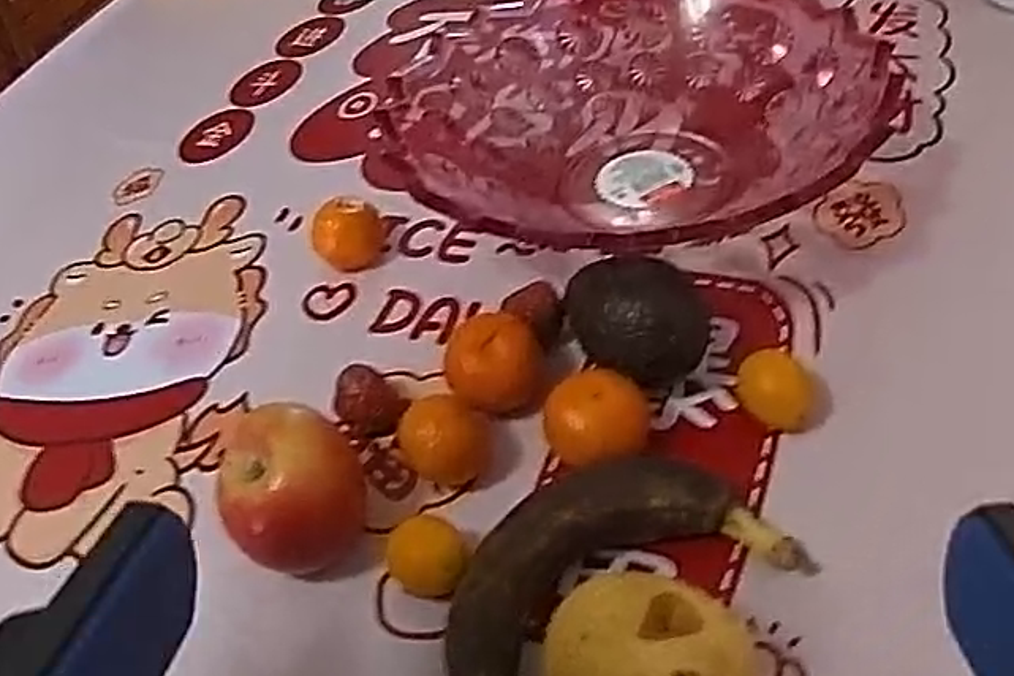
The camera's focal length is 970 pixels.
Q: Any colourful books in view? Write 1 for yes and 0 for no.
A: 0
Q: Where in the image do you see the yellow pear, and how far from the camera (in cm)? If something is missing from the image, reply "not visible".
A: (650, 668), 28 centimeters
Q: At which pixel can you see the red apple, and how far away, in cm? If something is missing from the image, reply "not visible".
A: (291, 486), 36 centimeters
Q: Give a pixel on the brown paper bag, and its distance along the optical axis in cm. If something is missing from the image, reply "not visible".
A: not visible
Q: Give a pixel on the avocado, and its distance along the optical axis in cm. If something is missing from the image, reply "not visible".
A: (635, 320), 41 centimeters
